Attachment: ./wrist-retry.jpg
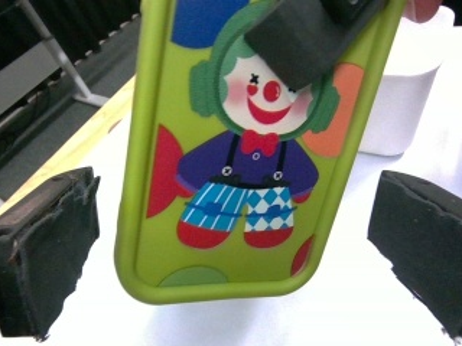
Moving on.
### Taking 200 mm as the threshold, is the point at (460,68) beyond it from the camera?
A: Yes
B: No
A

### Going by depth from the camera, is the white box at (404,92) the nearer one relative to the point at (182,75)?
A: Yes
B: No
B

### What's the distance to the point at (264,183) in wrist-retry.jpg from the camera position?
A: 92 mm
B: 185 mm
A

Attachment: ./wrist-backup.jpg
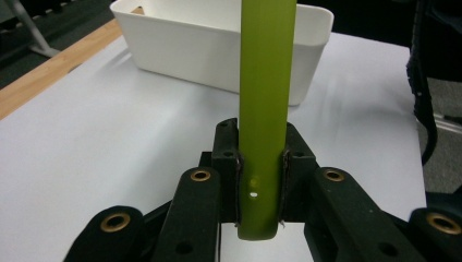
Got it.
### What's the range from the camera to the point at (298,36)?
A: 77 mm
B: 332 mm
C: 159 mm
B

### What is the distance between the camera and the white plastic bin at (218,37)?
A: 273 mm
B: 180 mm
A

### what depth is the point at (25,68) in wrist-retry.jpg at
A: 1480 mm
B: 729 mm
A

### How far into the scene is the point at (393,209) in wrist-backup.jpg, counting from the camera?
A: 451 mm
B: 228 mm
B

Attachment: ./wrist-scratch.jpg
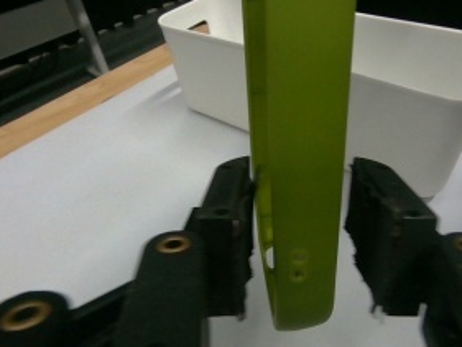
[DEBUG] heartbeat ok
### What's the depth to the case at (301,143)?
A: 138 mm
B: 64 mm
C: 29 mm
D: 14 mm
B

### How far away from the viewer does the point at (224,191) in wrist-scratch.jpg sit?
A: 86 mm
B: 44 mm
A

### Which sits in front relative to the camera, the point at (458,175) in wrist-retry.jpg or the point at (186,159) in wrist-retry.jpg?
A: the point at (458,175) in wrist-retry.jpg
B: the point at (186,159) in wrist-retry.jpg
B

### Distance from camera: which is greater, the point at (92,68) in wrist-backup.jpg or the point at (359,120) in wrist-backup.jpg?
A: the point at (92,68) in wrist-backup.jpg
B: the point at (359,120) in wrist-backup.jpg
A

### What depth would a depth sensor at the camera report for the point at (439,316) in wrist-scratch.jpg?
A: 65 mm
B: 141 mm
A

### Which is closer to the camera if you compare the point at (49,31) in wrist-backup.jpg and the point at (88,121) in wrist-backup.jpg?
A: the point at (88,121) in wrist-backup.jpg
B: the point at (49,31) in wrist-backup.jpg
A

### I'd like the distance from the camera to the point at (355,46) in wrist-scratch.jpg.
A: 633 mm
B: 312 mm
B

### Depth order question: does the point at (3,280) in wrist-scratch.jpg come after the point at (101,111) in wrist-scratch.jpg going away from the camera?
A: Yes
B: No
B

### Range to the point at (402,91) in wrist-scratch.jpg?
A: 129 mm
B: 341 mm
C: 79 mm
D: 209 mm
D

